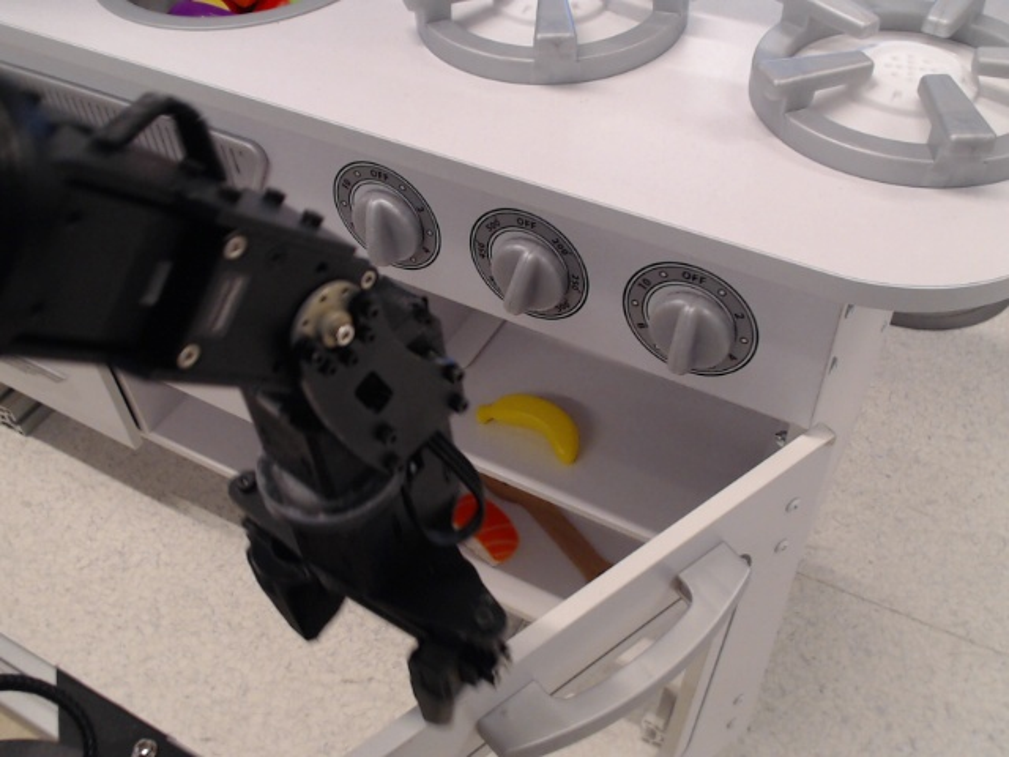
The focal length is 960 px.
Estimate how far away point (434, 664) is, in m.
0.277
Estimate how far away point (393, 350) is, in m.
0.215
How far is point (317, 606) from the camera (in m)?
0.335
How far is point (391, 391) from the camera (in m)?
0.223
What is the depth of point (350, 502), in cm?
24.4
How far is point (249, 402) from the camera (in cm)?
23.6
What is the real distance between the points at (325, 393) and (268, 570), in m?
0.122
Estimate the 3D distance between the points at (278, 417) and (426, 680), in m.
0.104
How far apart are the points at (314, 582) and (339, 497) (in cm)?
9.7
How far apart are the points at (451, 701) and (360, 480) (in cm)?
8.8
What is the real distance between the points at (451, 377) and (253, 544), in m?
0.110
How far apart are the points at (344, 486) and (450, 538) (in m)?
0.057
